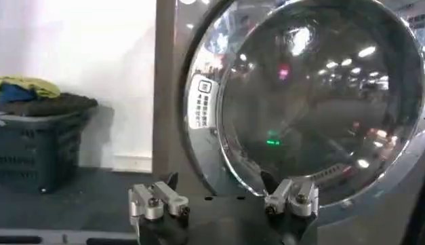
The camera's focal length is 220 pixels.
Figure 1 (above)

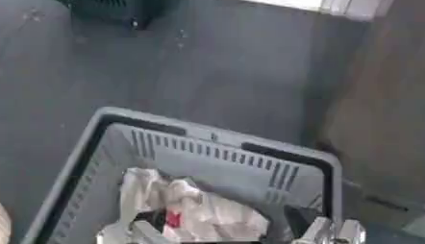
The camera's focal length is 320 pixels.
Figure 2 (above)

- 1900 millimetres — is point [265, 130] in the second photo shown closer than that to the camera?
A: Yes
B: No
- A
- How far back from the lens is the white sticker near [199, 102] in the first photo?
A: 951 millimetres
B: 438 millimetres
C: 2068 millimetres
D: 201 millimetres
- B
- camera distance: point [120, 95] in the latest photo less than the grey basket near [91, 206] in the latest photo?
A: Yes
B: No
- B
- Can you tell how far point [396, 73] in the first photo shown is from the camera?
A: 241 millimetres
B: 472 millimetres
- B
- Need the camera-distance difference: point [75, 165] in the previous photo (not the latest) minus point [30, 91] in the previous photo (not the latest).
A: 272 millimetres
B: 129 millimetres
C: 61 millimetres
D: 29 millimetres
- A
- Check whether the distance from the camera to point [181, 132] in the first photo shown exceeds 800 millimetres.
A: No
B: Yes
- A
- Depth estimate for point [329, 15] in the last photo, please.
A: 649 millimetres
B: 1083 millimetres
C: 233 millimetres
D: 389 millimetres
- B
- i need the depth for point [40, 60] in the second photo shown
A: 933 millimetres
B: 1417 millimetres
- A
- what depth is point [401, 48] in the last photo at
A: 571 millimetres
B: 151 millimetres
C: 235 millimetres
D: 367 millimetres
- D
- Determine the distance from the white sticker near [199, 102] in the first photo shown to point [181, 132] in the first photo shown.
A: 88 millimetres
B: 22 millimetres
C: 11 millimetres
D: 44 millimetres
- A
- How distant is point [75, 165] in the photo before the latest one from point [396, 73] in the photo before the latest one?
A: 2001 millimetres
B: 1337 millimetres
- B
